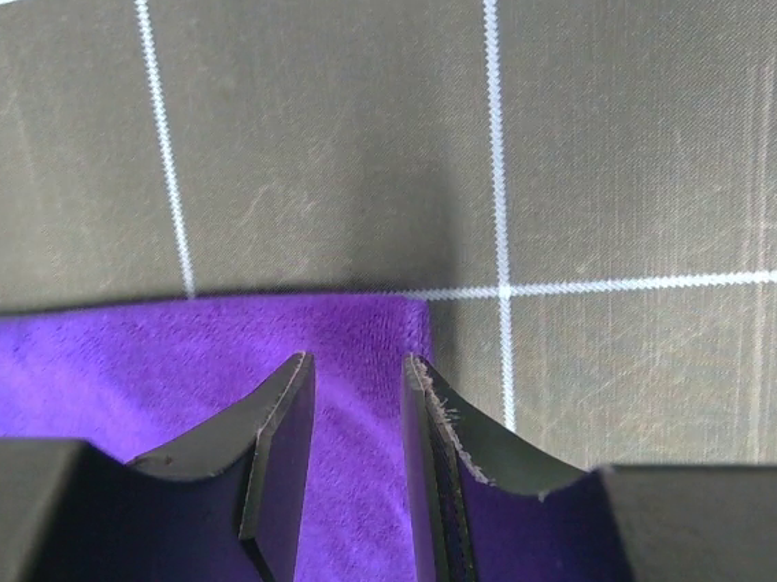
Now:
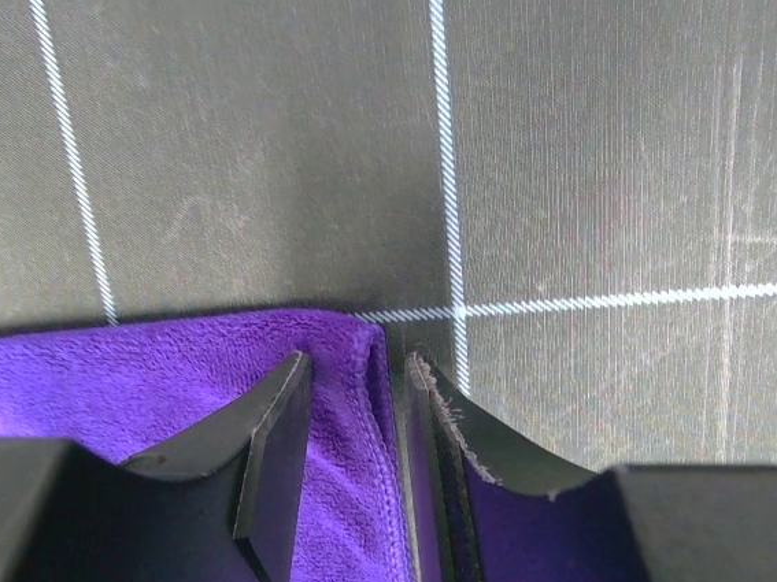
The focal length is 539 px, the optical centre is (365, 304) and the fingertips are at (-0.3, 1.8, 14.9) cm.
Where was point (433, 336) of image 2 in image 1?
[479, 314]
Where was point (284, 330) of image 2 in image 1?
[333, 311]
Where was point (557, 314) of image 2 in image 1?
[595, 295]
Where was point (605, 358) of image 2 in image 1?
[640, 337]
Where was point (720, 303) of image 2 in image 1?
[752, 287]
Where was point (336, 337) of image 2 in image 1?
[380, 318]
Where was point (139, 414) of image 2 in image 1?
[205, 379]
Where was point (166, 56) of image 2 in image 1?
[250, 61]
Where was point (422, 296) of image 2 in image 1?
[470, 276]
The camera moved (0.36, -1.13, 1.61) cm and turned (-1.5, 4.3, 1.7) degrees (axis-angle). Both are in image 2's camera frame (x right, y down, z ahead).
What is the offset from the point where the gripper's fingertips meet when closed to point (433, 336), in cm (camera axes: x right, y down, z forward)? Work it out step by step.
Match in image 1: (479, 314)
Lens distortion: small
Without the rotation = (479, 314) rotated by (1.5, -4.3, -1.7) degrees = (437, 297)
Shift in y = 297 − 336 = -39 px
Pixels from centre = 297 − 304 = -7 px
Depth = (focal length × move down − pixels from centre × move ahead) / shift = (539 × (-1.13) − (-7) × 1.61) / (-39) = (-609.07 − (-11.27)) / (-39) = -597.8 / (-39) = 15.3 cm
Right of the camera = (x − centre x) × depth / focal length = (433 − 365) × 15.3 / 539 = 1.9 cm
Down from the camera = (y − centre y) × depth / focal length = (336 − 304) × 15.3 / 539 = 0.9 cm
Offset = (right, down, depth) − fingertips = (1.9, 0.9, 15.3) − (-0.3, 1.8, 14.9) = (2.2, -0.9, 0.4) cm
Between the fingers? maybe
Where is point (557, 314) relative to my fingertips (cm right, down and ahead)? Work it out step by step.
Match in image 1: (595, 295)
Lens distortion: small
Without the rotation = (595, 295) rotated by (1.5, -4.3, -1.7) degrees = (548, 275)
Shift in y = 275 − 314 = -39 px
Pixels from centre = 275 − 304 = -29 px
Depth = (focal length × move down − pixels from centre × move ahead) / shift = (539 × (-1.13) − (-29) × 1.61) / (-39) = (-609.07 − (-46.69)) / (-39) = -562.38 / (-39) = 14.4 cm
Right of the camera = (x − centre x) × depth / focal length = (557 − 365) × 14.4 / 539 = 5.1 cm
Down from the camera = (y − centre y) × depth / focal length = (314 − 304) × 14.4 / 539 = 0.3 cm
Offset = (right, down, depth) − fingertips = (5.1, 0.3, 14.4) − (-0.3, 1.8, 14.9) = (5.4, -1.5, -0.5) cm
Between the fingers? no
